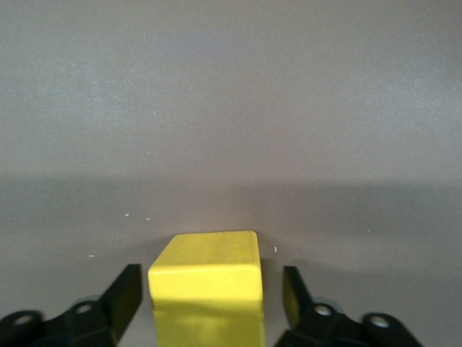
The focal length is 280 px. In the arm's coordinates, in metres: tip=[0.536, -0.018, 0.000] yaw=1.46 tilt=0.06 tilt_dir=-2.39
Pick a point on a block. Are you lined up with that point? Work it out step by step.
Block: at (206, 290)
Where the gripper would land: (214, 276)
Gap right in the image: about 0.001 m
Gap up in the image: about 0.015 m (measured in the arm's xy plane; from this camera angle, the point appears below the landing spot)
Image right, in the arm's axes = (cos(yaw), sin(yaw)) = (cos(1.46), sin(1.46)) = (0.111, 0.994)
Image up, in the arm's axes = (-sin(yaw), cos(yaw)) = (-0.994, 0.111)
Move = gap right * image right + gap up * image up = 0.001 * (0.111, 0.994) + 0.015 * (-0.994, 0.111) = (-0.015, 0.003) m
New position = tip + move = (0.536, -0.018) + (-0.015, 0.003) = (0.521, -0.015) m
Length of the move = sqrt((-0.015)^2 + 0.003^2) = 0.015 m
Lined up (within 0.02 m)? 0.015 < 0.02, so yes
